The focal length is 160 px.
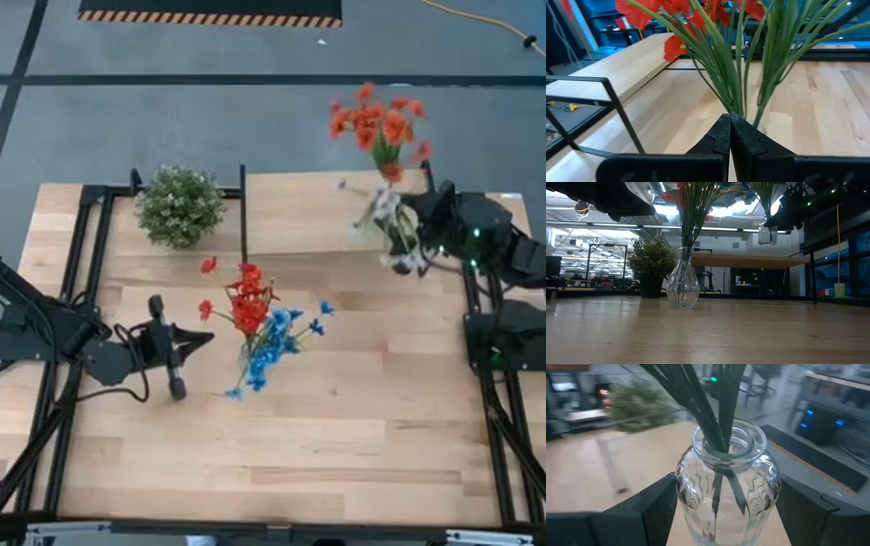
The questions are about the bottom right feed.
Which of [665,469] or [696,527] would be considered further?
[665,469]

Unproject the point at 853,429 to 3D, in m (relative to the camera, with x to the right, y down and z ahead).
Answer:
(2.136, -0.362, 2.376)

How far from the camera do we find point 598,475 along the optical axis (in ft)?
1.392

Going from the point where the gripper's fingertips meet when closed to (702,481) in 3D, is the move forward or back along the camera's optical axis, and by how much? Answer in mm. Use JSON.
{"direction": "back", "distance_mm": 23}

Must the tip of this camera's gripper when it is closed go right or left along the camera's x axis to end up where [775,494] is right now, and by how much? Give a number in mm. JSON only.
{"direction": "right", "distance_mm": 26}

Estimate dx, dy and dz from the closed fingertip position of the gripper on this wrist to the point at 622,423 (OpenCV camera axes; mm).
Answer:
(-218, -94, 291)

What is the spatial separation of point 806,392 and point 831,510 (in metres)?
3.335

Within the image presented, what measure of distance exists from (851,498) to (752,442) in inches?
86.26

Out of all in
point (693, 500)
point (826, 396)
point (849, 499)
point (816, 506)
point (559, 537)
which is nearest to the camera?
point (559, 537)

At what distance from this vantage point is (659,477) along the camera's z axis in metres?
0.445

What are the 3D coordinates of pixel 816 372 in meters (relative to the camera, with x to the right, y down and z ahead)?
(1.735, -1.312, 2.605)

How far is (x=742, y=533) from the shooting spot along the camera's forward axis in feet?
0.303

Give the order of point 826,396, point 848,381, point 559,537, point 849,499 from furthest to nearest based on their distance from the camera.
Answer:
1. point 826,396
2. point 848,381
3. point 849,499
4. point 559,537

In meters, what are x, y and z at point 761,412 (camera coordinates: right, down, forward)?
(1.022, -0.793, 3.095)

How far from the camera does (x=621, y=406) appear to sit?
1.286 feet

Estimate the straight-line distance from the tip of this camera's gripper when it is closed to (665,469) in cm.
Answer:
38.8

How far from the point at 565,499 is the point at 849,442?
314.9cm

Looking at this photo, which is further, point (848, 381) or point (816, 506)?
point (848, 381)

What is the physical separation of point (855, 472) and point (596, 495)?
2.659 m

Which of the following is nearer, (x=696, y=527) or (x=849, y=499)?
(x=696, y=527)

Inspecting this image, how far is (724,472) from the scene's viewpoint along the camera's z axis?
8.4 centimetres

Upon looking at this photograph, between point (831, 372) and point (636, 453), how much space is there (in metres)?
3.115

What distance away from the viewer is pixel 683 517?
0.362 meters

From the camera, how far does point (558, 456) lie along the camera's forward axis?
46.4 cm

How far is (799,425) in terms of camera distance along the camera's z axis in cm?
264.4

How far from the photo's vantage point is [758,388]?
3309 mm

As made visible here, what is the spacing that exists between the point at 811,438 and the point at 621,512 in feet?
9.708
